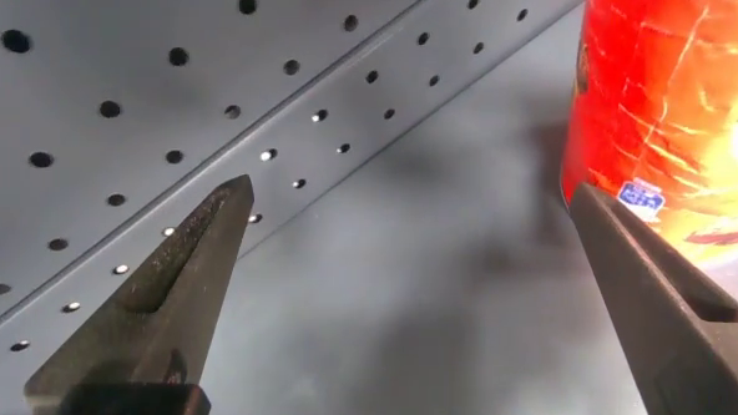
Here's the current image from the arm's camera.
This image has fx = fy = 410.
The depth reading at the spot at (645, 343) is 8.5 cm.
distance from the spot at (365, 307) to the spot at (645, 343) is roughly 10.5 cm
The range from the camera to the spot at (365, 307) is 17.0 cm.
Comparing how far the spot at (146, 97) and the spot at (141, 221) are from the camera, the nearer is the spot at (146, 97).
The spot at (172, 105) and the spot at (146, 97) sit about 0.8 cm from each other.
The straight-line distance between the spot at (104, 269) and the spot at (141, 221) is 3.0 cm.
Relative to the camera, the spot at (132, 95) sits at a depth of 12.9 cm.
